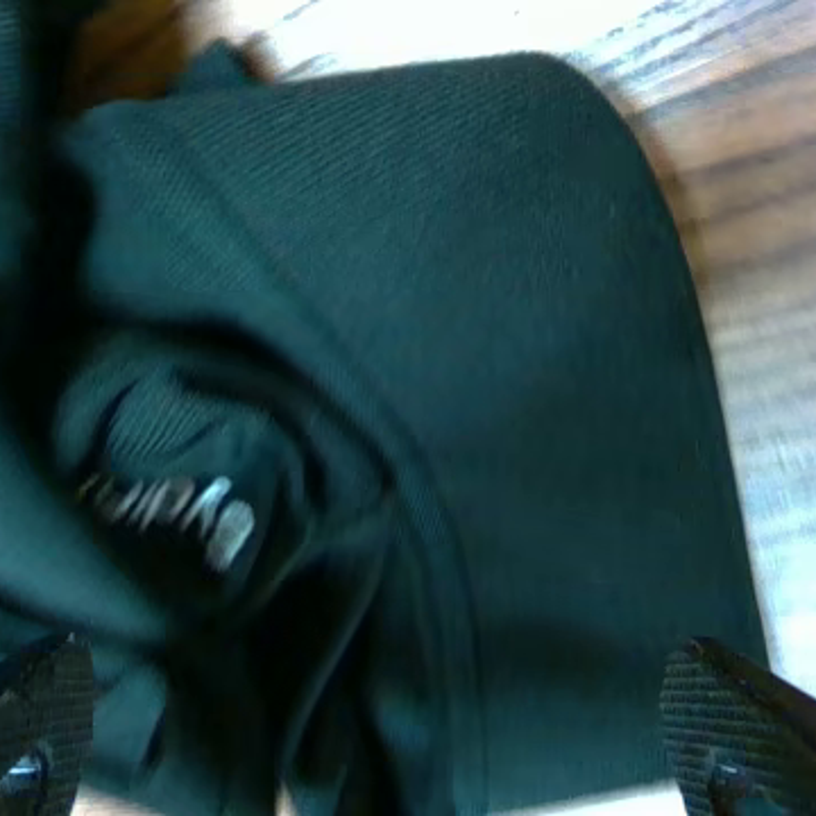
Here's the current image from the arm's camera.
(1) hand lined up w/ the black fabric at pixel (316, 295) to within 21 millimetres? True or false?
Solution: False
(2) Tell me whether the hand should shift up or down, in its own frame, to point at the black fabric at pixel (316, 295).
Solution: Move the gripper up.
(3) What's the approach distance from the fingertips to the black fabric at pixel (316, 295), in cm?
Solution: 5.3 centimetres ahead.
